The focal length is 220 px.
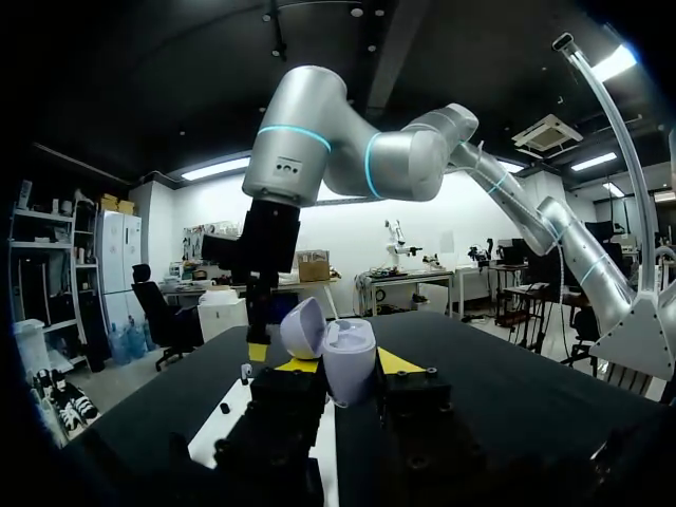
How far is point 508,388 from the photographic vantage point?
0.708ft

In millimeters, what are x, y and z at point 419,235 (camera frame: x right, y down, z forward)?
(981, -461, 3185)

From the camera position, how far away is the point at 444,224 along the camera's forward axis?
3219 mm

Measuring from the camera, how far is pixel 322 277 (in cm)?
252.2

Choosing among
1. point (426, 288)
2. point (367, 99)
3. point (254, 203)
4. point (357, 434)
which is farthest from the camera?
point (426, 288)

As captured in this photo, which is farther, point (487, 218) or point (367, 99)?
point (487, 218)

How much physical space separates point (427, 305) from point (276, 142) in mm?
3034

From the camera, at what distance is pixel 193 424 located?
0.171 meters

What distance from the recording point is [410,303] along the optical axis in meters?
3.231

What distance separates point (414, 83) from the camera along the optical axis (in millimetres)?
2160

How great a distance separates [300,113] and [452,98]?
11.414 ft

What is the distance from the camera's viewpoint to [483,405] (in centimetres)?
20.0

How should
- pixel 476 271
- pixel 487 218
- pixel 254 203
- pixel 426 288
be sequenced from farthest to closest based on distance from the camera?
pixel 487 218, pixel 426 288, pixel 476 271, pixel 254 203

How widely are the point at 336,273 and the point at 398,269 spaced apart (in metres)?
0.815

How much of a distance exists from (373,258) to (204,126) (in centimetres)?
340.3

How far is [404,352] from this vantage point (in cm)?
40.9

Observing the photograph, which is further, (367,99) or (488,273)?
(488,273)

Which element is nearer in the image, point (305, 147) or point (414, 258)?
point (305, 147)

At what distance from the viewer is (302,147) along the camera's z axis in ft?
0.691

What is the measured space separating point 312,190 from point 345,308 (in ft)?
9.655

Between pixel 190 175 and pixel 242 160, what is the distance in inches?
39.35

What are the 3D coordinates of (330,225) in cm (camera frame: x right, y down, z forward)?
(-33.2, -57.4, 310.8)

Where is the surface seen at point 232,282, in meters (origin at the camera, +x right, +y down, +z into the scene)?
(-1.526, 0.207, 2.528)
